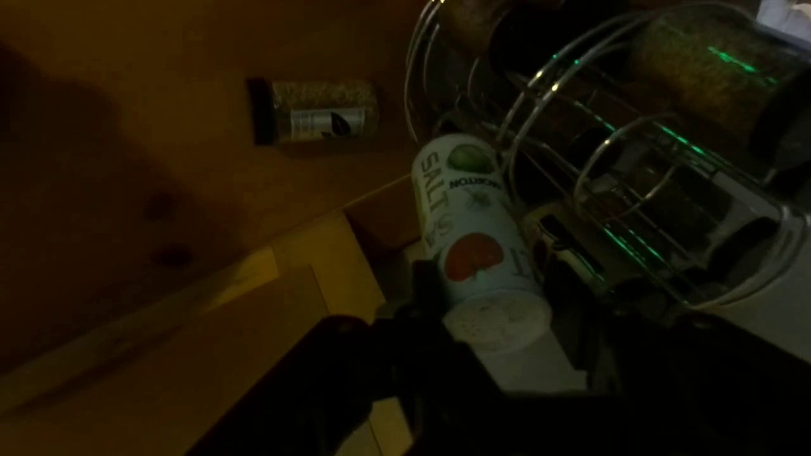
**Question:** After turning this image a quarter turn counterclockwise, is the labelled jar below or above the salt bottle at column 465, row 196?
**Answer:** below

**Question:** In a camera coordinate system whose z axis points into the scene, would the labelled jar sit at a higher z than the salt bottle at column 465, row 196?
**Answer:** yes

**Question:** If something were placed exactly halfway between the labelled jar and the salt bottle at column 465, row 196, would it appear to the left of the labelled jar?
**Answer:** no

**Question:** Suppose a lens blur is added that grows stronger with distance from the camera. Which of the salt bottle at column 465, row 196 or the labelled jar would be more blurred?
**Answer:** the labelled jar

